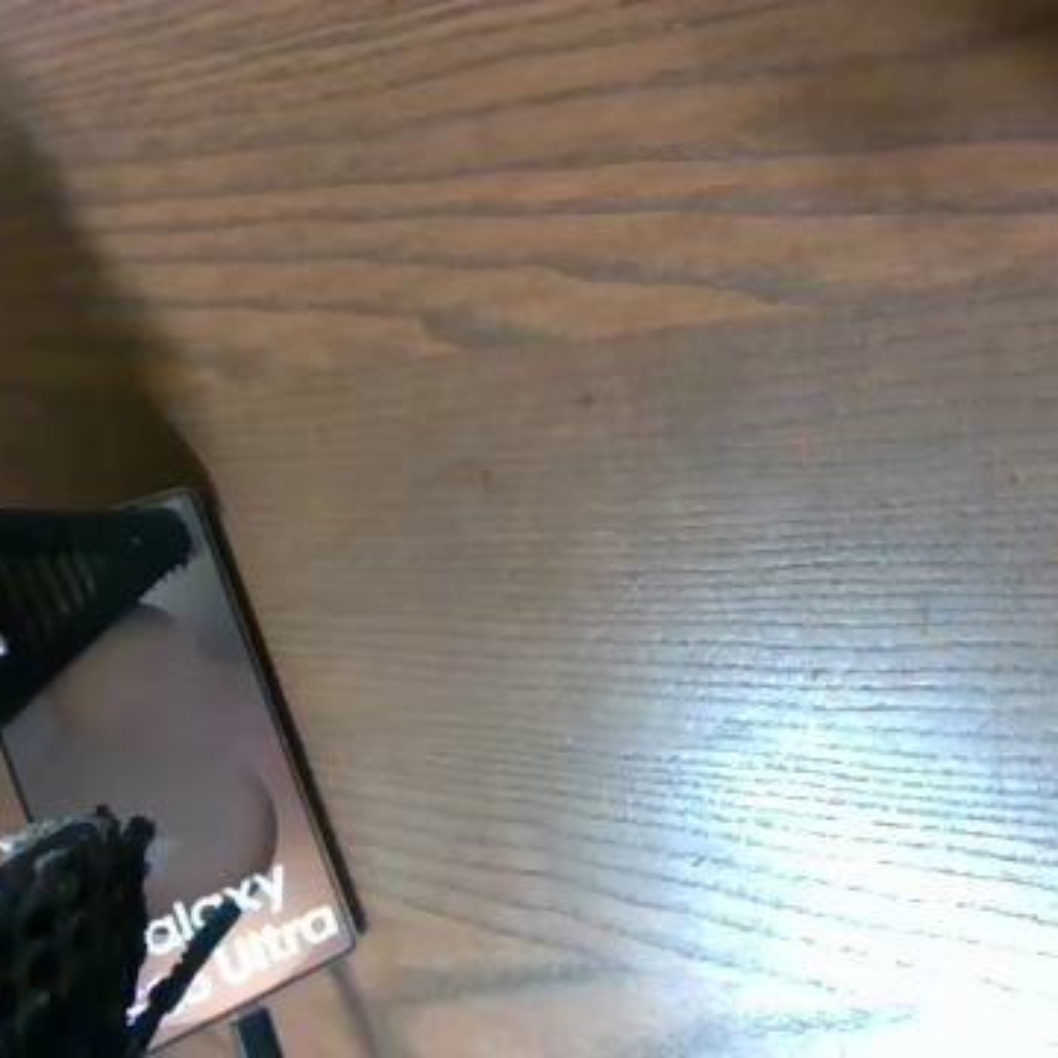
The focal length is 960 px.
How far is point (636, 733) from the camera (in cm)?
26.3
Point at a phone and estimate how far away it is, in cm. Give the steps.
Location: (151, 736)
Edges: (30, 817), (287, 723)
Size in pixels = sqrt((287 - 30)^2 + (817 - 723)^2) = 274 px
Actual size ≈ 8.6 cm
Depth = focal length * actual size / size in pixels = 960 * 8.6 / 274 = 30.1 cm
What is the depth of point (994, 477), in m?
0.216
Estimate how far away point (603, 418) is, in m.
0.253
